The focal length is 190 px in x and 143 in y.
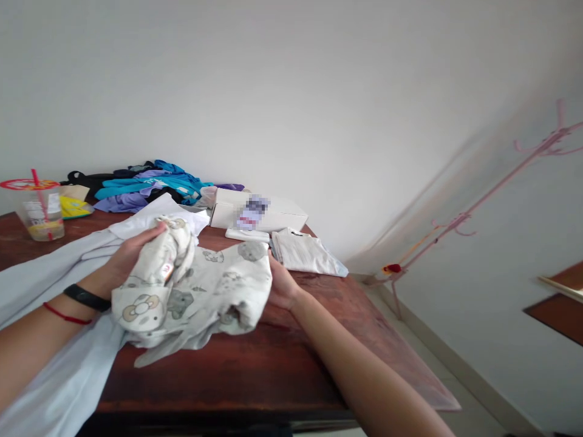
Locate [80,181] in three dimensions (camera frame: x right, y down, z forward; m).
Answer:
(-0.762, -0.181, 0.517)

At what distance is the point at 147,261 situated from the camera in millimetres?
217

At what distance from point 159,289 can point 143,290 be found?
0.019 m

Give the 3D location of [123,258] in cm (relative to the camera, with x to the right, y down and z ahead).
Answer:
(-24.4, 7.9, 22.5)

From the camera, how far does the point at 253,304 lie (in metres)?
0.234

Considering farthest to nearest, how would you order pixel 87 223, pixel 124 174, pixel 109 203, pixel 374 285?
1. pixel 374 285
2. pixel 124 174
3. pixel 109 203
4. pixel 87 223

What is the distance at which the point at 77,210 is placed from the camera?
0.425m

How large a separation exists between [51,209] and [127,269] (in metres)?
0.321

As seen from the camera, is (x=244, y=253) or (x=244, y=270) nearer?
(x=244, y=270)

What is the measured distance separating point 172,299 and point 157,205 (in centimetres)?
40.3

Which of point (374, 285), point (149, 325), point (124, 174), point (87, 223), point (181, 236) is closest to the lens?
point (149, 325)

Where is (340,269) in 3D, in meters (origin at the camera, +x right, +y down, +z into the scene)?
(0.131, 0.192, 0.589)

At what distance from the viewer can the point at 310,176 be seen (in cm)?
120.2

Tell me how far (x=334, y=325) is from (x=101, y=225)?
660 millimetres

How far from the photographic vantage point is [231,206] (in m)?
0.584

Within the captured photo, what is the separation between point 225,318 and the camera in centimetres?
24.5

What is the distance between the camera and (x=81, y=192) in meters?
0.452

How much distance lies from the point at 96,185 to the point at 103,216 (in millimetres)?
179

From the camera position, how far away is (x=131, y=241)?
0.232 m

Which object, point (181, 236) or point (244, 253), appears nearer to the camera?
point (181, 236)

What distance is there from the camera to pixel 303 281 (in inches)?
20.50

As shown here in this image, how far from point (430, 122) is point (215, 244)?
55.41 inches
